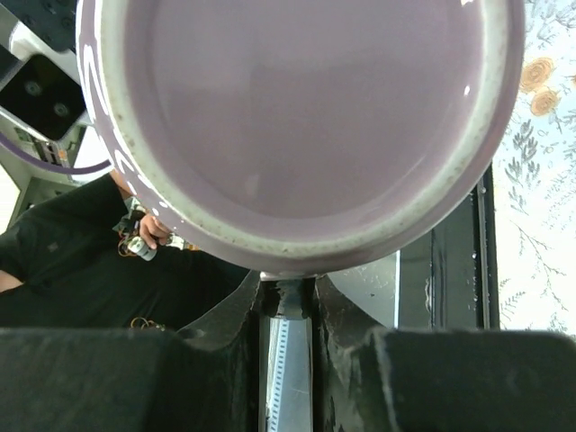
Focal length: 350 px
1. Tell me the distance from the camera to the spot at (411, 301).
The camera is 47.4 cm from the spot at (411, 301).
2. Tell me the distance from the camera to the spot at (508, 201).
The camera is 38.6 cm from the spot at (508, 201).
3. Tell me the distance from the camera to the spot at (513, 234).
The camera is 37.3 cm from the spot at (513, 234).
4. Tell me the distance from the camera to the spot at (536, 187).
The camera is 36.1 cm from the spot at (536, 187).
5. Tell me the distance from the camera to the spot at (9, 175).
The camera is 297.1 cm from the spot at (9, 175).
